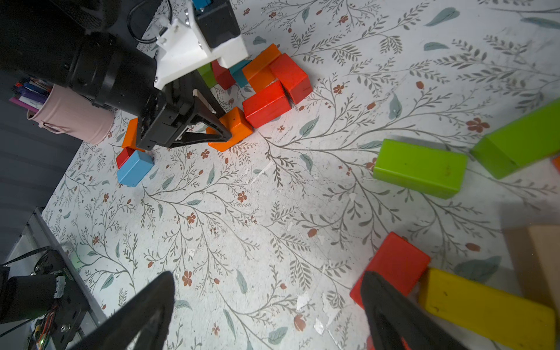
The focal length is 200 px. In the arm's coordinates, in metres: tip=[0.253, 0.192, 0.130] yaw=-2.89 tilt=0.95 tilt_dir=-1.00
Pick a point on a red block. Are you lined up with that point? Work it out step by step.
Red block: at (390, 266)
Where the gripper would land if it went straight down: (321, 274)
Gap right in the image ≈ 0.059 m
Gap up in the image ≈ 0.006 m
Image right, in the arm's axes = (cos(yaw), sin(yaw)) = (cos(-2.89), sin(-2.89)) = (-0.969, -0.249)
Image up, in the arm's axes = (-sin(yaw), cos(yaw)) = (0.249, -0.969)
Move = gap right * image right + gap up * image up = 0.059 * (-0.969, -0.249) + 0.006 * (0.249, -0.969) = (-0.056, -0.021) m
New position = tip + move = (0.253, 0.192) + (-0.056, -0.021) = (0.197, 0.171) m
Distance to move = sqrt((-0.056)^2 + (-0.021)^2) = 0.060 m
Lined up (within 0.02 m)? 0.060 >= 0.02, so no
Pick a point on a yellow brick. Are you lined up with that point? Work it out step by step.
Yellow brick: at (485, 309)
Where the gripper would land if it went straight down: (321, 274)
Gap right in the image ≈ 0.107 m
Gap up in the image ≈ -0.016 m
Image right, in the arm's axes = (cos(yaw), sin(yaw)) = (cos(-2.89), sin(-2.89)) = (-0.969, -0.249)
Image up, in the arm's axes = (-sin(yaw), cos(yaw)) = (0.249, -0.969)
Move = gap right * image right + gap up * image up = 0.107 * (-0.969, -0.249) + (-0.016) * (0.249, -0.969) = (-0.108, -0.011) m
New position = tip + move = (0.253, 0.192) + (-0.108, -0.011) = (0.145, 0.181) m
Distance to move = sqrt((-0.108)^2 + (-0.011)^2) = 0.109 m
Lined up (within 0.02 m)? 0.109 >= 0.02, so no
